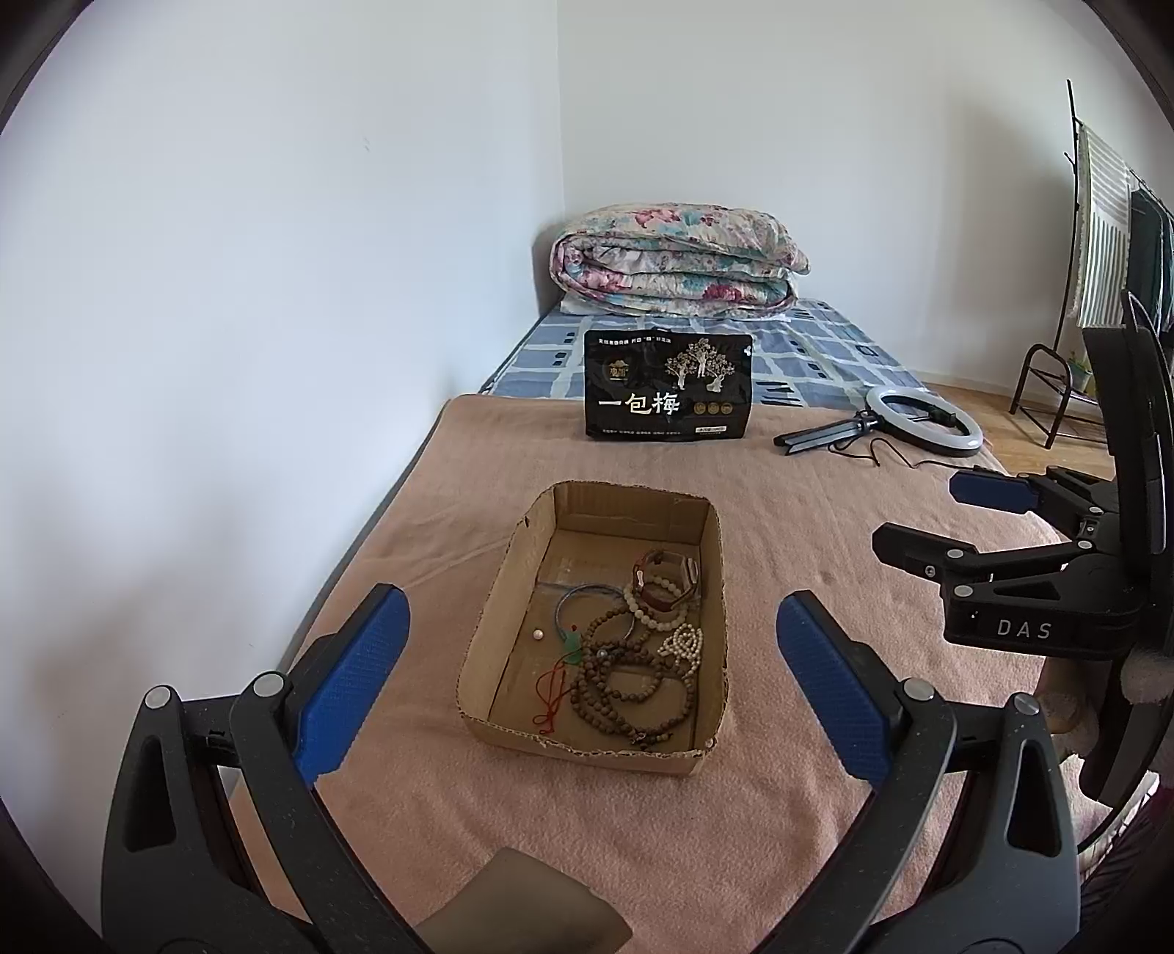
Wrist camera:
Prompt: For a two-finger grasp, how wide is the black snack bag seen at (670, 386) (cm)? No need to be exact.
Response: 15 centimeters

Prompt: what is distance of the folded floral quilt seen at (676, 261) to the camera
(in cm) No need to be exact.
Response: 116 centimeters

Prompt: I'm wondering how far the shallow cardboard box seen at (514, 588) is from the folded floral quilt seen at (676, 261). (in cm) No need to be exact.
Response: 107 centimeters

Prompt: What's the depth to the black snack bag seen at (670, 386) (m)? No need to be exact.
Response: 0.61 meters

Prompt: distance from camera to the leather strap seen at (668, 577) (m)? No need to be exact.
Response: 0.42 meters

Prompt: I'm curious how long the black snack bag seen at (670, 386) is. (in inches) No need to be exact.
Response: 9 inches

